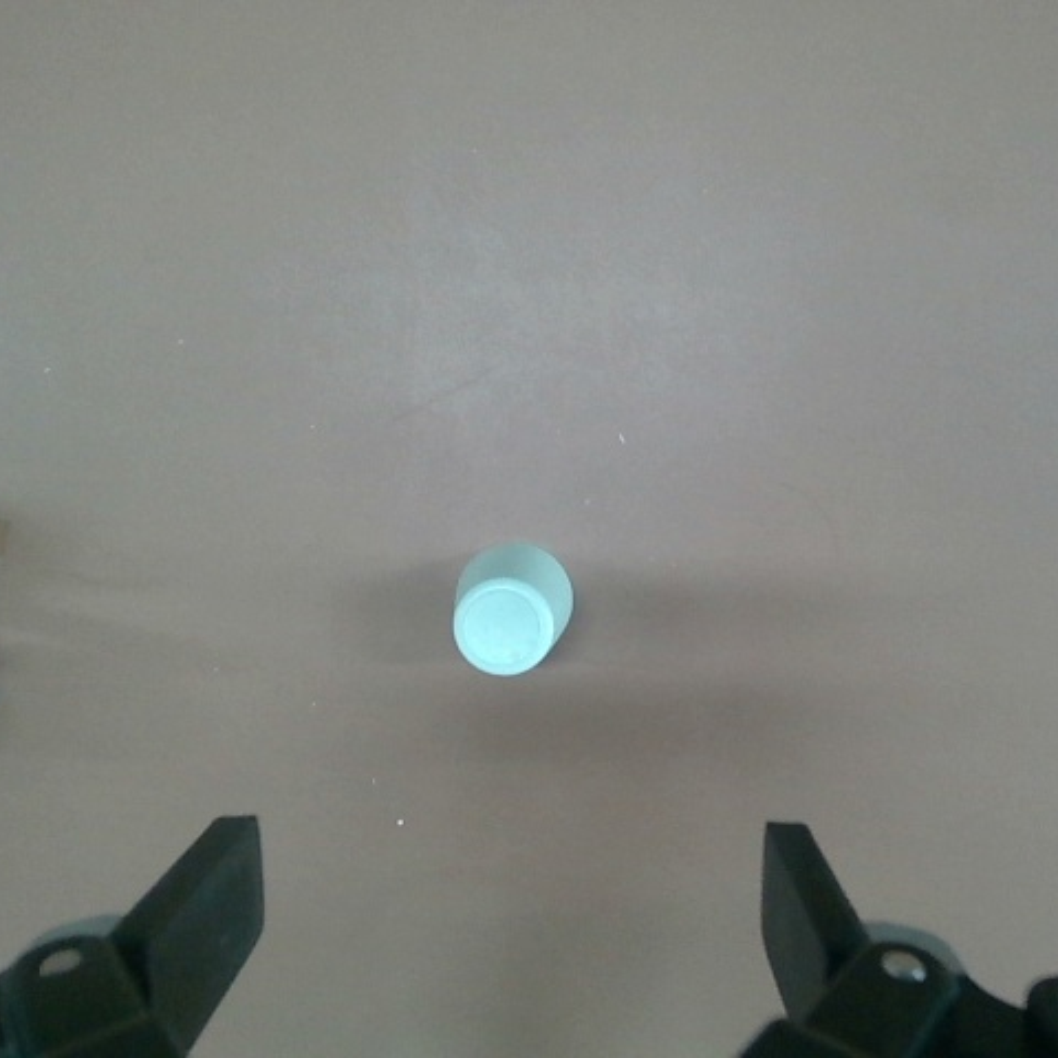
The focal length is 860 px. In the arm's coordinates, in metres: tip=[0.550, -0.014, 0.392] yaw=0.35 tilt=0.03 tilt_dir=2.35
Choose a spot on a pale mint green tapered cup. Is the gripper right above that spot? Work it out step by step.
Pale mint green tapered cup: pixel (516, 589)
Going straight down, the gripper lands at: (563, 572)
Offset right in the image ≈ -0.024 m
Offset up in the image ≈ 0.001 m
Image right, in the arm's axes = (cos(yaw), sin(yaw)) = (cos(0.35), sin(0.35)) = (0.939, 0.343)
Image up, in the arm's axes = (-sin(yaw), cos(yaw)) = (-0.343, 0.939)
Move = offset right × image right + offset up × image up = -0.024 × (0.939, 0.343) + 0.001 × (-0.343, 0.939) = (-0.023, -0.007) m
New position = tip + move = (0.550, -0.014) + (-0.023, -0.007) = (0.527, -0.021) m
Length of the move = √((-0.023)² + (-0.007)²) = 0.024 m
Lined up (within 0.02 m)? 0.024 ≥ 0.02, so no
